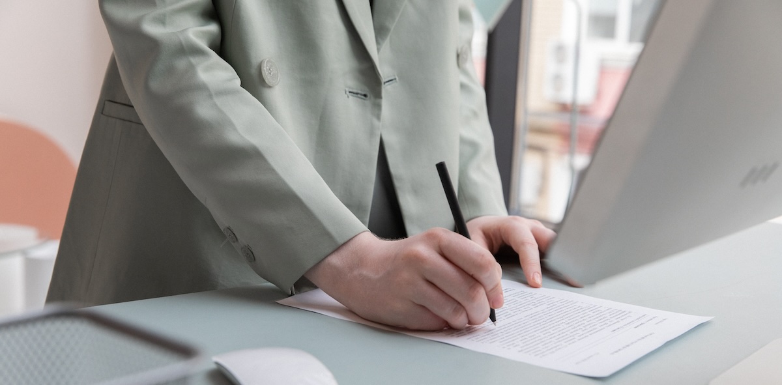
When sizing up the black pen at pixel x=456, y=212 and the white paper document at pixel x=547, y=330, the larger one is the white paper document.
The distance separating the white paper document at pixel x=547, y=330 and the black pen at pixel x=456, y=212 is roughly 12.1 cm.
